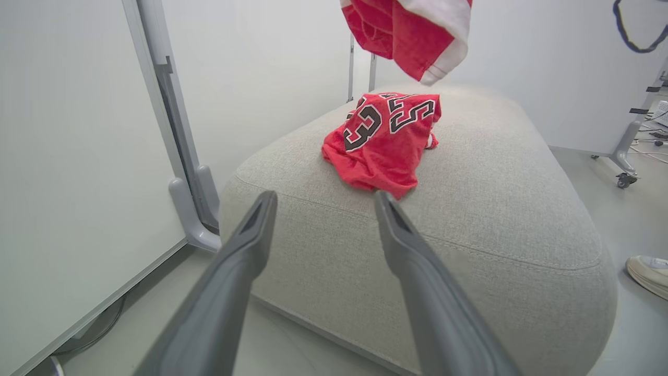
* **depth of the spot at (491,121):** 55 centimeters
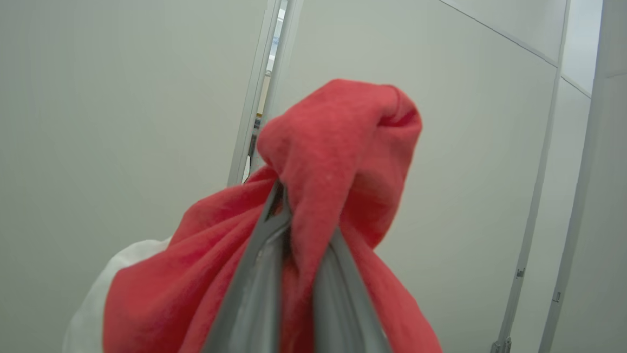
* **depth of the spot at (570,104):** 90 centimeters
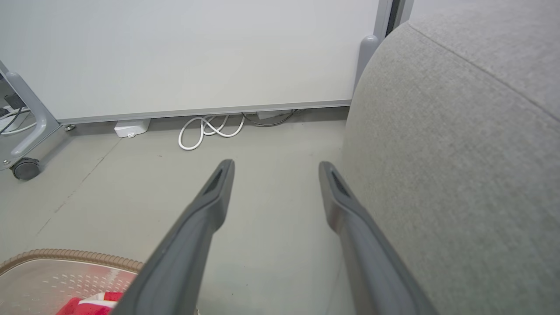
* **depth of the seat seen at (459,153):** 11 centimeters
